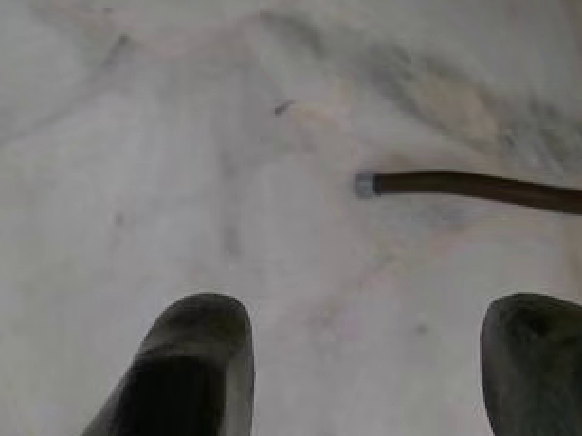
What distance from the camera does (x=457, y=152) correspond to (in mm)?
806

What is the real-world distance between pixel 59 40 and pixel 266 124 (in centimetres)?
26.3

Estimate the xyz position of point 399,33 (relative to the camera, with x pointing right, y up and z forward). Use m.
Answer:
(0.118, 0.202, 0.864)

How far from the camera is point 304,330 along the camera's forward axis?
0.730 m

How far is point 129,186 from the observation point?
2.631ft

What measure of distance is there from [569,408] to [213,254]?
70.0cm

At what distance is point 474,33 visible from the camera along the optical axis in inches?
34.04

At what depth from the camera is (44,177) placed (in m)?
0.811

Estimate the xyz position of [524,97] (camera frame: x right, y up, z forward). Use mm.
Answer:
(247, 126, 835)

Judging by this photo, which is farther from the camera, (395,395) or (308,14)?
(308,14)

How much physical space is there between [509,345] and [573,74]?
82.3 cm

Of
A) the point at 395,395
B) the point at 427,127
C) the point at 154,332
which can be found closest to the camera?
the point at 154,332

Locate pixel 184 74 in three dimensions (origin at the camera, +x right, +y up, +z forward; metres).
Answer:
(-0.117, 0.156, 0.851)

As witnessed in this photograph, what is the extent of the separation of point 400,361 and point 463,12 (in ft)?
1.328

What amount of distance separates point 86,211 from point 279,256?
0.209m

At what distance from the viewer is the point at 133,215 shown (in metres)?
0.788

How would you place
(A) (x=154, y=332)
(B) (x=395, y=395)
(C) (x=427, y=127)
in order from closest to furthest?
1. (A) (x=154, y=332)
2. (B) (x=395, y=395)
3. (C) (x=427, y=127)

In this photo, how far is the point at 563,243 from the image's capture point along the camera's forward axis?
0.765m

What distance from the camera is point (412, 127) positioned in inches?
32.19

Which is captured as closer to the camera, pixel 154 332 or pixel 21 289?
pixel 154 332

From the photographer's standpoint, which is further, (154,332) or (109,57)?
(109,57)

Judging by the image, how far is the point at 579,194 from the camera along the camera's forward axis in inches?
24.78

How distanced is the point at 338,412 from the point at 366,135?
0.955 ft
